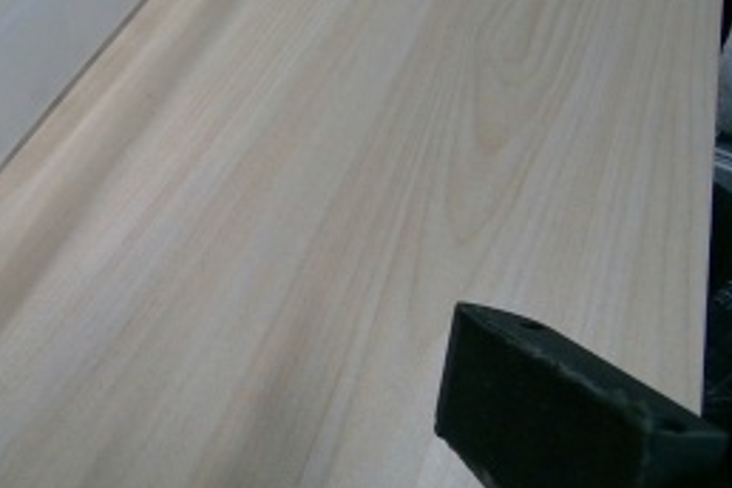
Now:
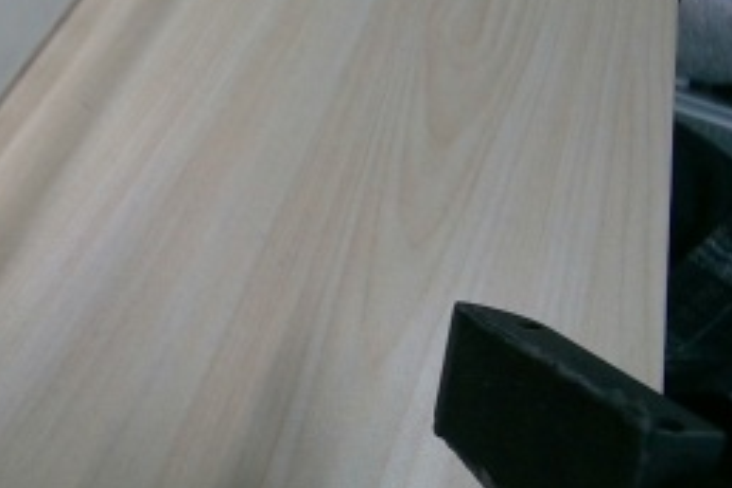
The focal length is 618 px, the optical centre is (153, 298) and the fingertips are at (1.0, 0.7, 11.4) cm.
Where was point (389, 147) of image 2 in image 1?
[438, 150]
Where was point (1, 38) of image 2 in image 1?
[80, 25]
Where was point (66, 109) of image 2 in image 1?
[131, 98]
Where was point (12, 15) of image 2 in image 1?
[92, 5]
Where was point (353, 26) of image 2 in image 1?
[405, 38]
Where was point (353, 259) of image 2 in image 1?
[401, 251]
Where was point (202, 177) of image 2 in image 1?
[259, 167]
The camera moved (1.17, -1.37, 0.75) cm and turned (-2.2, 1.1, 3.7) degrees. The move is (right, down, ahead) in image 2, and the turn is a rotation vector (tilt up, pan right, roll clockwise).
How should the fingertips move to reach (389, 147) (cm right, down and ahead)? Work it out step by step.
In image 1: (438, 150)
Lens distortion: small
Without the rotation = (438, 150) rotated by (2.2, -1.1, -3.7) degrees = (416, 108)
Shift in y = 108 − 147 = -39 px
Pixels from centre = 108 − 298 = -190 px
Depth = (focal length × move down − pixels from centre × move ahead) / shift = (618 × (-1.37) − (-190) × 0.75) / (-39) = (-846.66 − (-142.5)) / (-39) = -704.16 / (-39) = 18.1 cm
Right of the camera = (x − centre x) × depth / focal length = (389 − 153) × 18.1 / 618 = 6.9 cm
Down from the camera = (y − centre y) × depth / focal length = (147 − 298) × 18.1 / 618 = -4.4 cm
From the fingertips = (right, down, depth) − fingertips = (6.9, -4.4, 18.1) − (1.0, 0.7, 11.4) = (5.9, -5.1, 6.7) cm
Between the fingers? no
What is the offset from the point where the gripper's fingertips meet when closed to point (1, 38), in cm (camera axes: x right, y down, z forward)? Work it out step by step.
In image 1: (80, 25)
Lens distortion: small
Without the rotation = (80, 25) rotated by (2.2, -1.1, -3.7) degrees = (48, 1)
Shift in x = 48 − 1 = 47 px
Pixels from centre = 48 − 153 = -105 px
Depth = (focal length × move right − pixels from centre × move ahead) / shift = (618 × 1.17 − (-105) × 0.75) / 47 = (723.06 − (-78.75)) / 47 = 801.81 / 47 = 17.1 cm
Right of the camera = (x − centre x) × depth / focal length = (1 − 153) × 17.1 / 618 = -4.2 cm
Down from the camera = (y − centre y) × depth / focal length = (38 − 298) × 17.1 / 618 = -7.2 cm
From the fingertips = (right, down, depth) − fingertips = (-4.2, -7.2, 17.1) − (1.0, 0.7, 11.4) = (-5.2, -7.9, 5.7) cm
Between the fingers? no
